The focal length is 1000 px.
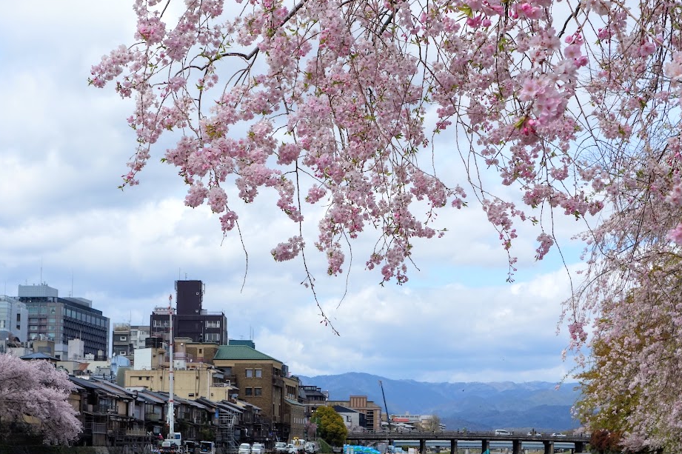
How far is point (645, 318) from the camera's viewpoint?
61.3ft

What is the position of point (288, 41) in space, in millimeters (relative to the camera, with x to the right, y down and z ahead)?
(-422, -1490, 8068)

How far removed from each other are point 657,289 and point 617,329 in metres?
2.29

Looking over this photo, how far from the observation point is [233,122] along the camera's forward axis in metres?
8.49

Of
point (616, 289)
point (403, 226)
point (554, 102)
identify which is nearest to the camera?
point (554, 102)

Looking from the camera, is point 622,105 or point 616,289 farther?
point 616,289

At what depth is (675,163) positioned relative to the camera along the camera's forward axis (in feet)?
26.3

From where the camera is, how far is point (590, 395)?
37885 mm

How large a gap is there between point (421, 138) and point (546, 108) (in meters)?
4.13

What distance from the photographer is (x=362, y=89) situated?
26.2 ft

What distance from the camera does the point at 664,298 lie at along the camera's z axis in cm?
1670

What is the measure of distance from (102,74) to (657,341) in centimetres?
1384

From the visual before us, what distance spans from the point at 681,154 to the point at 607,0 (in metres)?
2.73

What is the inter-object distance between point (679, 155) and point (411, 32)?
236 centimetres

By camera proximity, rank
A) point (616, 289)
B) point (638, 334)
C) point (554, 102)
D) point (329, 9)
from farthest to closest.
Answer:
point (638, 334)
point (616, 289)
point (329, 9)
point (554, 102)

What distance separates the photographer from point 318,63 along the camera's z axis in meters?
7.96

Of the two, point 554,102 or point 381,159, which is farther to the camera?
point 381,159

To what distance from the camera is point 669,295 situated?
16157mm

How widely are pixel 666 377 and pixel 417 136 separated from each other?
11502 mm

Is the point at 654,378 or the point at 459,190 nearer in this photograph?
the point at 459,190

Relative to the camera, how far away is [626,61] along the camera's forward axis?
7.33m

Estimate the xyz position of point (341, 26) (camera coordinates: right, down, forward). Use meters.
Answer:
(0.00, -1.55, 7.76)

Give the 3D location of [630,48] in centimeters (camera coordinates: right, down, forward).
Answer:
(194, -120, 680)
